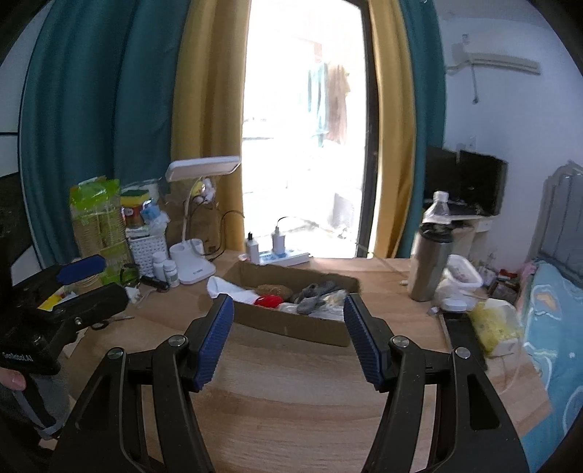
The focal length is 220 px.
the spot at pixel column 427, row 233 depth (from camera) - 385mm
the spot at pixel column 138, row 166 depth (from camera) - 607mm
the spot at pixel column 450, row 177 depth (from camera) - 1387mm
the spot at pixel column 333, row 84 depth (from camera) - 1424mm
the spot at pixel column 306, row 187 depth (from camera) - 1879mm
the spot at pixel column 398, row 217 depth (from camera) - 1070mm
